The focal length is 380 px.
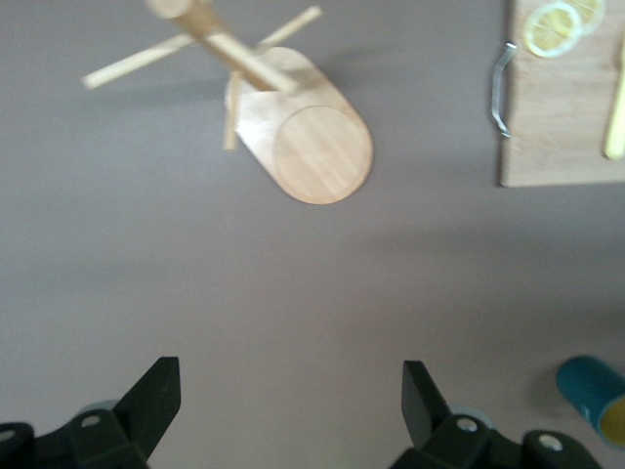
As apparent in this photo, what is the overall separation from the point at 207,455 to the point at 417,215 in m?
0.517

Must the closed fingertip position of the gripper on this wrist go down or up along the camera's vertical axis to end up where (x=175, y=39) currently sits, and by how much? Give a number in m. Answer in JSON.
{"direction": "up", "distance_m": 0.204}

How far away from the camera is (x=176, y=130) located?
1.666 feet

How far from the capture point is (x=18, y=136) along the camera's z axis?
516 millimetres

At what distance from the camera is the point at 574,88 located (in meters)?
0.463

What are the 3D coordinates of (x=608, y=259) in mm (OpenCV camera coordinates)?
(413, 29, 528)

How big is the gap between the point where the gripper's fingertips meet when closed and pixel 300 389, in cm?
46.0

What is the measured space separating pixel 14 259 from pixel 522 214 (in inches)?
28.97

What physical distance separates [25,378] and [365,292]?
55.8cm

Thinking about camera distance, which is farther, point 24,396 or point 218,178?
point 24,396

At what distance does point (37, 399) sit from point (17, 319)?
0.140m

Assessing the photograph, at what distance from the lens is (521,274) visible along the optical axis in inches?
21.14

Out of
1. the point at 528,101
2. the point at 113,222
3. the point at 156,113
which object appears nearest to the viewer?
the point at 528,101

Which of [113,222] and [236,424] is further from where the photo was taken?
[236,424]

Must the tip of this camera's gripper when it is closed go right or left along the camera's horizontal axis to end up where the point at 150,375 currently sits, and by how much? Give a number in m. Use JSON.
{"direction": "left", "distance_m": 0.048}

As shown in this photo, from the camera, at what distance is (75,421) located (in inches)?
4.14

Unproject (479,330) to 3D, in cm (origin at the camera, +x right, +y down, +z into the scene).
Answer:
(24.2, 13.7, 55.8)

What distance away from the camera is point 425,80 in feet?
1.584

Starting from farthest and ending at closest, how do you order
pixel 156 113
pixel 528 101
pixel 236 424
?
pixel 236 424 → pixel 156 113 → pixel 528 101

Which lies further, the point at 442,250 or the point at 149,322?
the point at 149,322

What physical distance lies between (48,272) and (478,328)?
25.36 inches

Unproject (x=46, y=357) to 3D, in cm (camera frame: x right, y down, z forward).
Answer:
(-42.5, 18.7, 59.1)

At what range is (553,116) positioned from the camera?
471 millimetres

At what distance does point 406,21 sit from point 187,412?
0.653 m

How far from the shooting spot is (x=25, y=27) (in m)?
0.484

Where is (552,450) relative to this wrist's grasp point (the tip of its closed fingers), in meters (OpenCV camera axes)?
(0.068, -0.010, -0.072)

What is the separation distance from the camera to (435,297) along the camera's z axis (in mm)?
549
